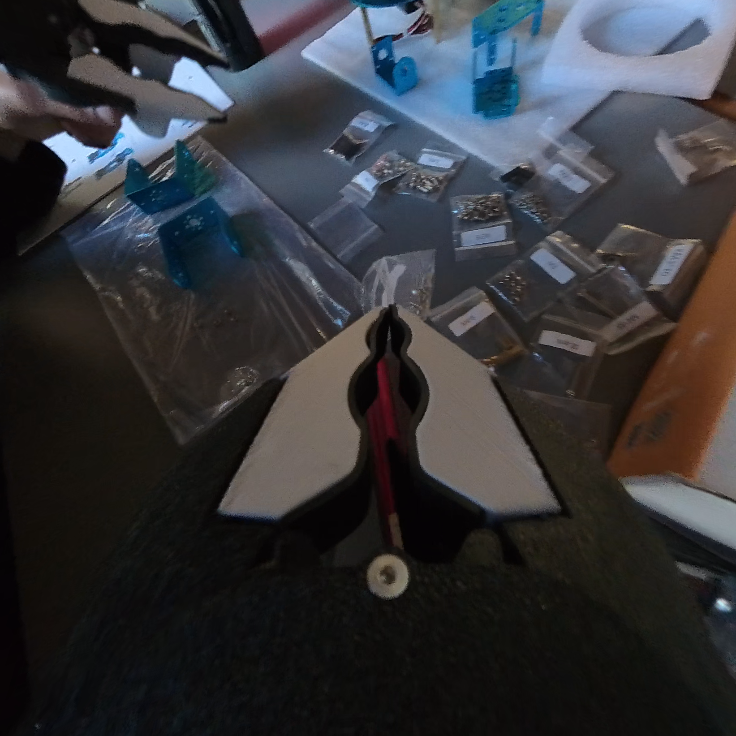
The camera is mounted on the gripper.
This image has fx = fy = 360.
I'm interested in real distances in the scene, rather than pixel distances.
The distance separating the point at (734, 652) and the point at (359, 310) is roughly 24.2 centimetres.
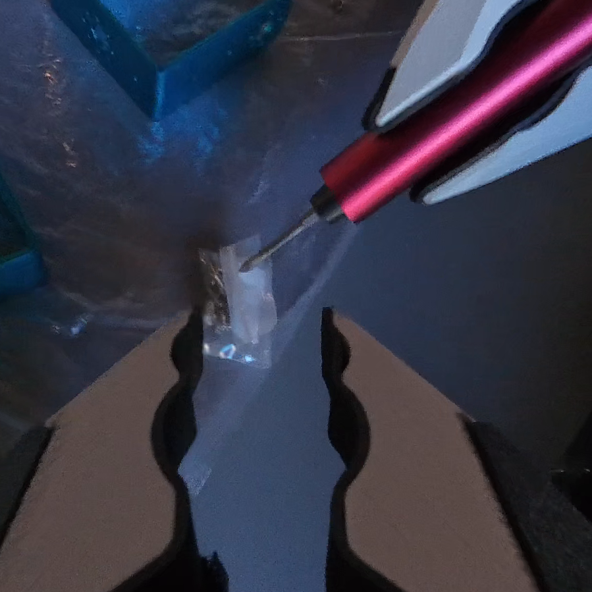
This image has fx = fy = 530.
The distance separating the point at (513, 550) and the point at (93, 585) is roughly 5.5 centimetres.
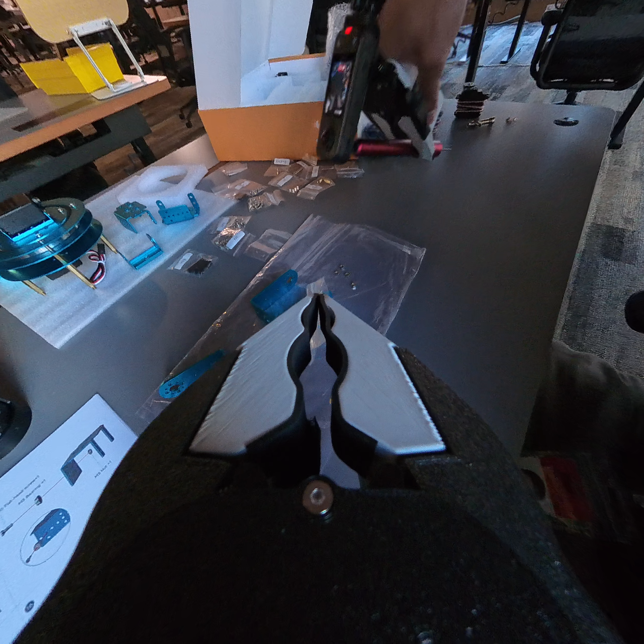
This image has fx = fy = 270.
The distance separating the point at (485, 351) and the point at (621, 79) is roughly 231.8 centimetres.
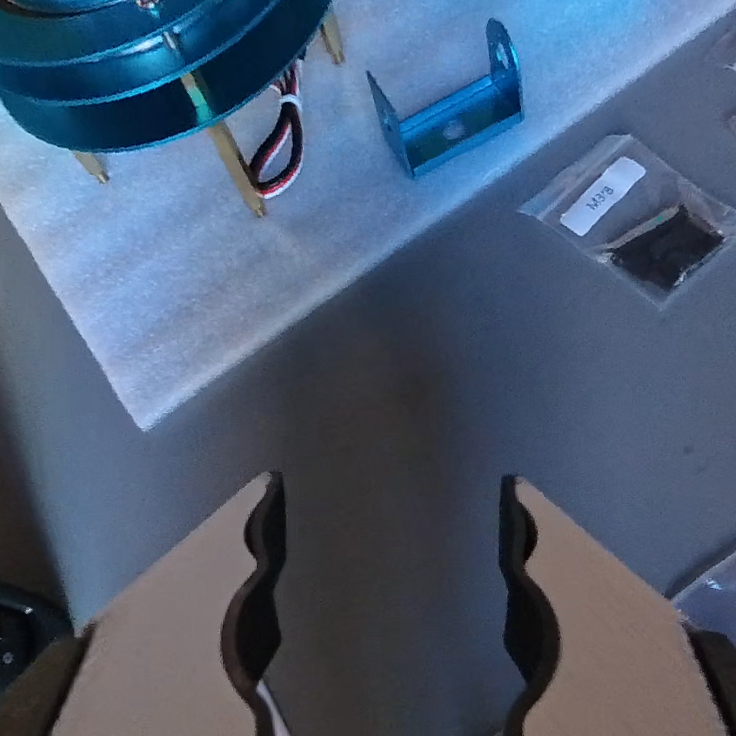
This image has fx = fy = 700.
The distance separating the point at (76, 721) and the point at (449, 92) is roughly 25.3 centimetres.
